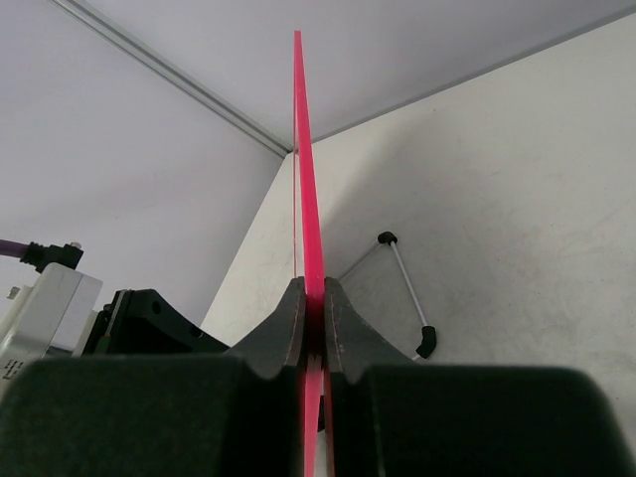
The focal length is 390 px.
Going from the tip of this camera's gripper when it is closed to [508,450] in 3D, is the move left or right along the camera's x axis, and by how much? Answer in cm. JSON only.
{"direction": "right", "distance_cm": 1.6}

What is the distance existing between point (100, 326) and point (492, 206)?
29.8cm

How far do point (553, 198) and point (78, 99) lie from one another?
800 mm

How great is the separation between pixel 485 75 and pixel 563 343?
314 mm

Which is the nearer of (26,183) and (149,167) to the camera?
(26,183)

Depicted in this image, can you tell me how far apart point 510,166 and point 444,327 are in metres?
0.149

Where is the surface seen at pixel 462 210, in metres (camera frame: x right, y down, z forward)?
(0.130, -0.031, 0.350)

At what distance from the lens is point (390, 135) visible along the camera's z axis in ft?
1.747

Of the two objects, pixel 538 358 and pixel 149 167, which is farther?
pixel 149 167

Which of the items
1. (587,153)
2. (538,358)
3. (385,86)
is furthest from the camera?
(385,86)

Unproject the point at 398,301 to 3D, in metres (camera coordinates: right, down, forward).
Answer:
(0.074, 0.053, 0.358)

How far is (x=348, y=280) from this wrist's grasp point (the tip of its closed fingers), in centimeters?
29.4

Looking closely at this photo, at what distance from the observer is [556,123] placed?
313mm

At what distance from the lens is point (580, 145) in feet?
0.934

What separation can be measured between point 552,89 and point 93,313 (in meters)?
0.389

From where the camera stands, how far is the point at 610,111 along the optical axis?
0.279 metres

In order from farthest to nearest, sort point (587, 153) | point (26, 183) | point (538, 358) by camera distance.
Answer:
point (26, 183), point (587, 153), point (538, 358)

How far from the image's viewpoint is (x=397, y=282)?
0.373 meters

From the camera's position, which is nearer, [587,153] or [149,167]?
[587,153]

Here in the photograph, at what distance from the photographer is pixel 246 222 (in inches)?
34.91

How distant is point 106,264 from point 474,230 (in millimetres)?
692

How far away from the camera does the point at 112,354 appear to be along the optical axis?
0.197 m

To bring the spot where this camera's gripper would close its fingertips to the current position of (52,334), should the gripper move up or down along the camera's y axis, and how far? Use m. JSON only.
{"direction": "down", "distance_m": 0.019}

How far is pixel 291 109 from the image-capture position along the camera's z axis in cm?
74.9

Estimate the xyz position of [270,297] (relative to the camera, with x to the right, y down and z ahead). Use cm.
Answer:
(-7.3, 8.1, 58.7)

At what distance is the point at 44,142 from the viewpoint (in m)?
0.698

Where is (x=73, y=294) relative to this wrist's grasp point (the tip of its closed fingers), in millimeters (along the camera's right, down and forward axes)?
(-102, 4, 12)
